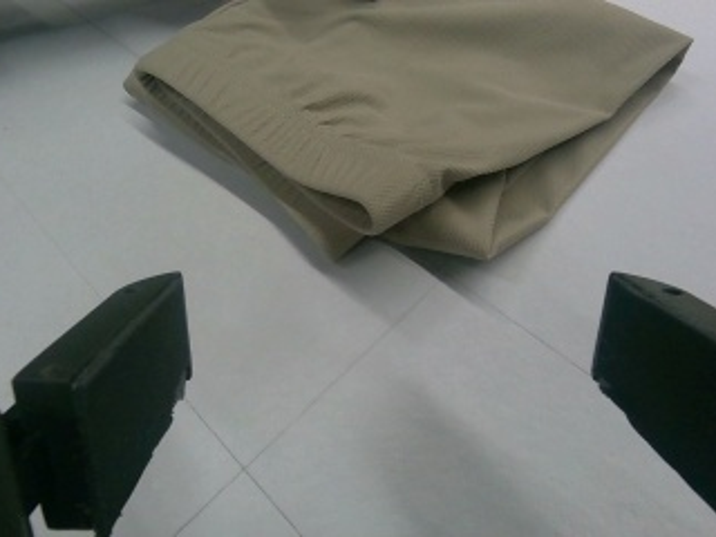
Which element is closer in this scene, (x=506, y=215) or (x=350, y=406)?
(x=350, y=406)

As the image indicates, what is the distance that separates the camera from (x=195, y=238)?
18.8 centimetres

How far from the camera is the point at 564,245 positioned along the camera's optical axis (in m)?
0.182

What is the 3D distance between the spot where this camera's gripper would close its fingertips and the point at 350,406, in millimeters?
52

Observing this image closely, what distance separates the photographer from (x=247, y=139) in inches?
6.95

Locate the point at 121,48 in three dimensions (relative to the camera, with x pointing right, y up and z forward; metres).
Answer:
(-0.131, 0.122, 0.264)

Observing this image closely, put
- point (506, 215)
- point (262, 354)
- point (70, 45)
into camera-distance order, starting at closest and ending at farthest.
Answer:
point (262, 354) → point (506, 215) → point (70, 45)

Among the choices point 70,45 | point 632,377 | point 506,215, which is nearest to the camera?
point 632,377

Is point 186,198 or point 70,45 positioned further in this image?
point 70,45

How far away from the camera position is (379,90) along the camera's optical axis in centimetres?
20.6

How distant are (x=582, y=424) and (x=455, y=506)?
0.150ft

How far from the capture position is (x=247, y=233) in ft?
0.618

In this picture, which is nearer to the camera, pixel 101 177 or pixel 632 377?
pixel 632 377

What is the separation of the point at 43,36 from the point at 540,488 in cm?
33.1

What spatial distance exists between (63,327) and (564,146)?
0.204 metres

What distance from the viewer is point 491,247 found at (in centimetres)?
15.9

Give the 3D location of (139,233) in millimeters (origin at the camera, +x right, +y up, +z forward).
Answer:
(-86, 14, 190)

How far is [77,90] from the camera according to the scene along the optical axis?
24.3 centimetres

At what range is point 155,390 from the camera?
0.080 m

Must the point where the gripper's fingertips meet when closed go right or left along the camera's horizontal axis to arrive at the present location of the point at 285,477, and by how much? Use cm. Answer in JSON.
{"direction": "left", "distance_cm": 2.7}

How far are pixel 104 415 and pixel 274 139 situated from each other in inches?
5.10

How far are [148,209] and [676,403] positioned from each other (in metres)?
0.187

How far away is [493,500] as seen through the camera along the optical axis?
0.133 metres

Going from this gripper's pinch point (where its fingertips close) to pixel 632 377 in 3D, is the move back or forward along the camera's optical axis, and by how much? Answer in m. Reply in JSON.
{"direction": "back", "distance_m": 0.026}

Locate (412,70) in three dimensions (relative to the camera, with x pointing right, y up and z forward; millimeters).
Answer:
(24, 88, 216)

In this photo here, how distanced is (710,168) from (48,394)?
0.784 feet

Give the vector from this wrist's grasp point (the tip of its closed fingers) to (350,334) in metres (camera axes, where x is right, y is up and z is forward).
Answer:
(-0.009, -0.016, 0.050)
